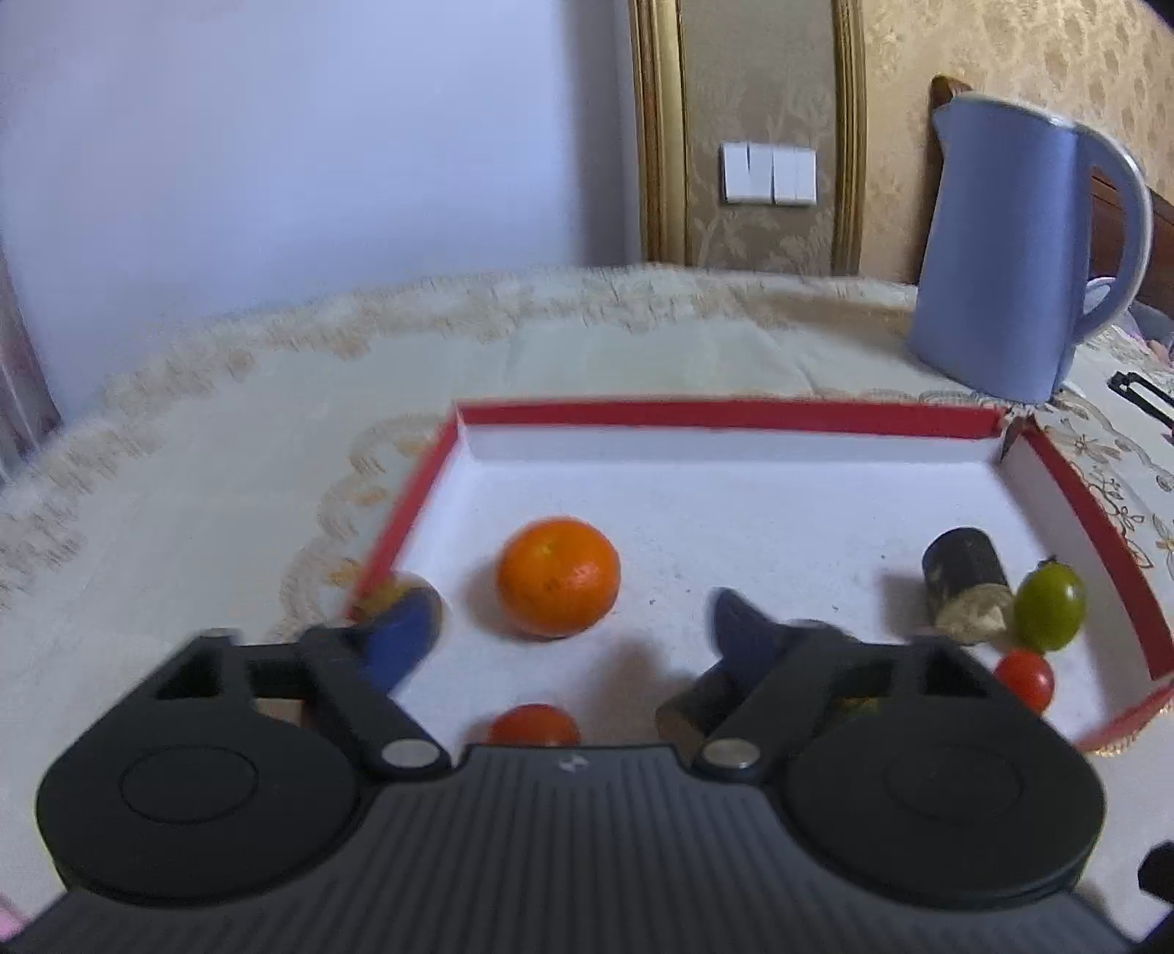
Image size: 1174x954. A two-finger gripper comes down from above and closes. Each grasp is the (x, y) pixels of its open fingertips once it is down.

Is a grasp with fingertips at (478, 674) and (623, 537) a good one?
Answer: Yes

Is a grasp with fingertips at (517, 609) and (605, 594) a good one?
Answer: No

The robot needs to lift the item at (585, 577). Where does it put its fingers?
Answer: [[472, 611], [651, 591]]

